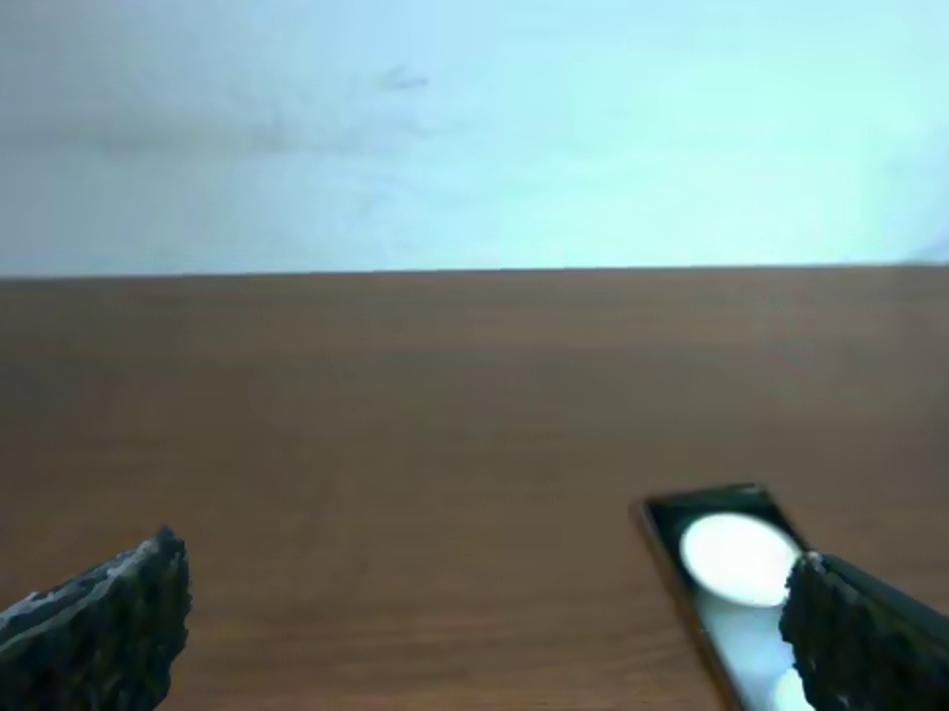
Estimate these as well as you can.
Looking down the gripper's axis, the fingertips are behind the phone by 0.177 meters.
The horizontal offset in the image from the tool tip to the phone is 0.113 meters to the right.
